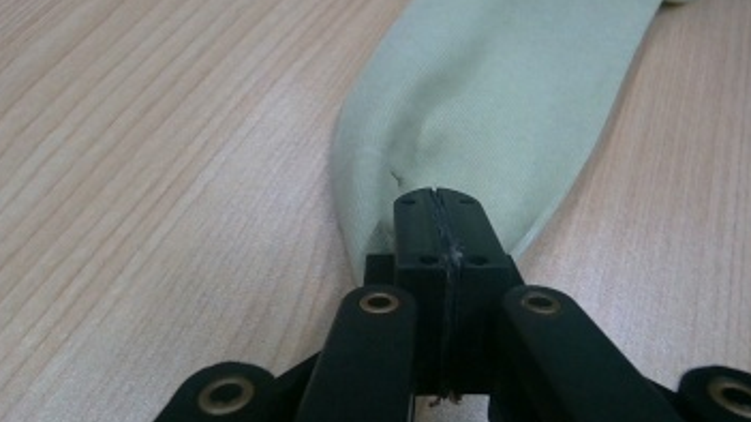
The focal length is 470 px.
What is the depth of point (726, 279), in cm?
11.6
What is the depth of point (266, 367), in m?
0.10
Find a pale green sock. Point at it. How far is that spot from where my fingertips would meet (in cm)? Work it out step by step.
Where the fingertips would meet: pixel (429, 245), depth ~ 11.4 cm
Pale green sock: pixel (476, 110), depth ~ 12.6 cm
Forward = object depth - fingertip depth = 12.6 - 11.4 = 1.2 cm
Right of the fingertips ~ 1.4 cm
Down from the fingertips ~ -3.6 cm
Total distance = sqrt(forward**2 + right**2 + down**2) = sqrt(1.2**2 + 1.4**2 + (-3.6)**2) = 4.0 cm
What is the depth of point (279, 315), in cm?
10.5
